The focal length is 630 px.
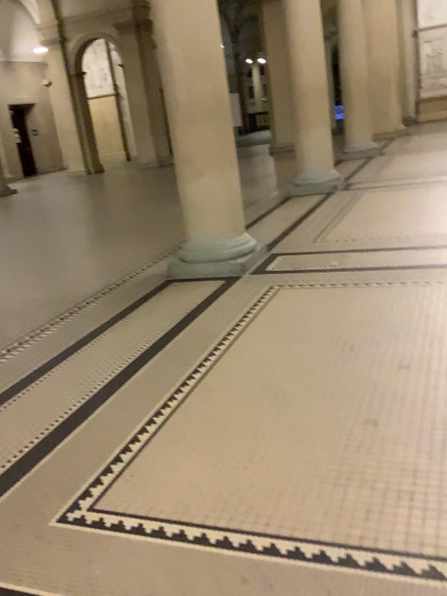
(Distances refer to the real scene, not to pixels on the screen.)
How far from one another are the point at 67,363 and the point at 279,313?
1.37 m

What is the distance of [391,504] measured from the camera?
6.95ft

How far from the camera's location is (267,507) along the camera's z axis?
2.19m

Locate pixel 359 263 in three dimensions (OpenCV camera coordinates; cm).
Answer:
(105, -27, 489)

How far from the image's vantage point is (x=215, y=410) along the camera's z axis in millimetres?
2914

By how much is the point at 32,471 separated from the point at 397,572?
150 centimetres

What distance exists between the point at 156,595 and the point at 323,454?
0.88 metres

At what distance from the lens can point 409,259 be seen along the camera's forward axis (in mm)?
4767

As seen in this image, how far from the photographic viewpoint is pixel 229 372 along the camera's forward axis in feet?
10.8

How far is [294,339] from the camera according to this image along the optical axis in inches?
143

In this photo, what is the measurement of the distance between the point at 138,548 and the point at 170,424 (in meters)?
0.81

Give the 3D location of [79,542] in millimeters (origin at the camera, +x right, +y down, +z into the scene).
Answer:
(-487, 828, 2126)

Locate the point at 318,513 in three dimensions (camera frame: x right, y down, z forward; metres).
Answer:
(0.31, 0.72, 2.12)

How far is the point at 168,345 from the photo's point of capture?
3.81 m

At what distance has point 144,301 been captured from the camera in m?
4.77

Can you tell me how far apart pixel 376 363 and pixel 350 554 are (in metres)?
1.40

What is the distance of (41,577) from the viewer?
199 centimetres
